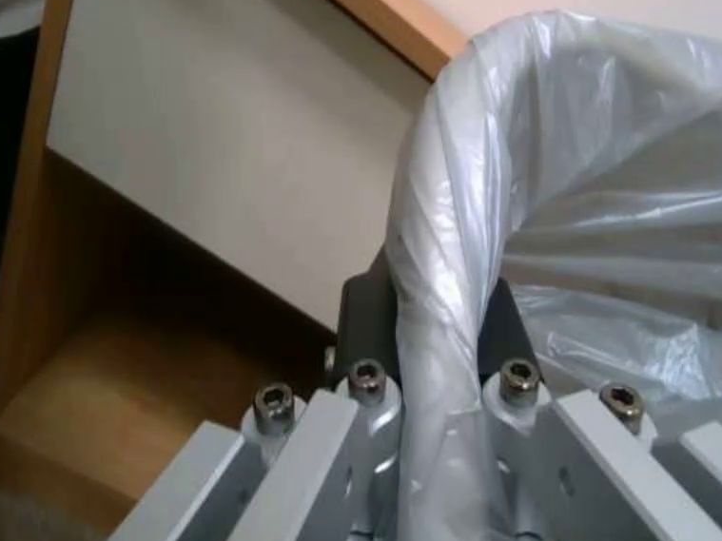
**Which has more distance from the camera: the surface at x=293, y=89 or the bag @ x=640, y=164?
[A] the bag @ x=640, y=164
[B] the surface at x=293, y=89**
[B]

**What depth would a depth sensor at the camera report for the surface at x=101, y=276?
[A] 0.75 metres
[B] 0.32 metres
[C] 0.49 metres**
[C]

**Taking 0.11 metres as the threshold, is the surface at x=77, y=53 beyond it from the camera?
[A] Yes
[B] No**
[A]

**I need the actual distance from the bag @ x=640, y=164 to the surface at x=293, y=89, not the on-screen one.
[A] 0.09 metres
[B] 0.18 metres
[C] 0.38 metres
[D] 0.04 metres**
[B]

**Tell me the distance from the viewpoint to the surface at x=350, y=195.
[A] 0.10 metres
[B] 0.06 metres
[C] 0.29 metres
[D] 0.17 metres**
[C]

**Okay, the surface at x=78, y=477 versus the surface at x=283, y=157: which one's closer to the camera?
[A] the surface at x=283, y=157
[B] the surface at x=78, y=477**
[A]

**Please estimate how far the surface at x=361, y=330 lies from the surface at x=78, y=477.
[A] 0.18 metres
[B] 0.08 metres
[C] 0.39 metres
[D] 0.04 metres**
[C]

